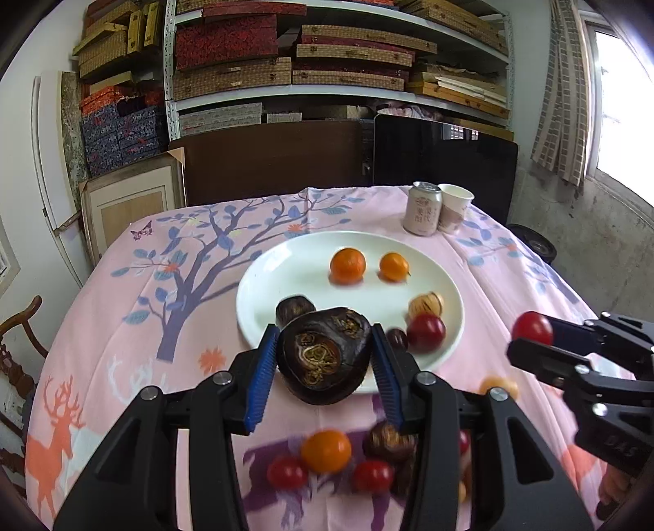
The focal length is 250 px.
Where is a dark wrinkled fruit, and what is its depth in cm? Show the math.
Location: (323, 349)
Opposite edges: (276, 357), (370, 355)
Span in the image = √((370 − 276)² + (357 − 355)²) = 94 px
True span ≈ 4.1 cm
Depth = focal length × true span ÷ span in the image = 250 × 4.1 ÷ 94 = 10.9 cm
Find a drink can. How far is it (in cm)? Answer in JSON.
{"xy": [425, 198], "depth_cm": 40.3}
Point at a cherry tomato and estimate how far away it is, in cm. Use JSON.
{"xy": [373, 476], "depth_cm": 13.0}
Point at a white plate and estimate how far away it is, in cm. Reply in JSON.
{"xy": [294, 268], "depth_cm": 33.8}
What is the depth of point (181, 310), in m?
0.286
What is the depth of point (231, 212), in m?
0.498
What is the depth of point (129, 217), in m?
0.924
